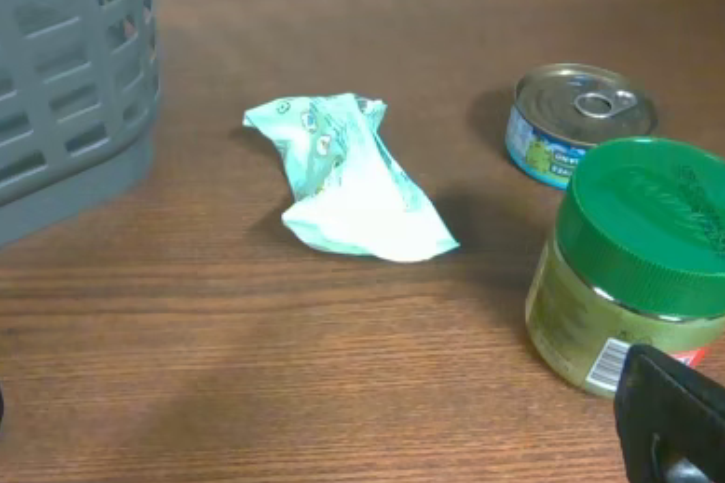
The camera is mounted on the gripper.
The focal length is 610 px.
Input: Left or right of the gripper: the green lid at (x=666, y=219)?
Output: right
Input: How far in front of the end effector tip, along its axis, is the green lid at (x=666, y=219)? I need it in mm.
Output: 104 millimetres
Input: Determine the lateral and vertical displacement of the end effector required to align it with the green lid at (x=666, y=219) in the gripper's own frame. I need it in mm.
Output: 119 millimetres right, 32 millimetres down
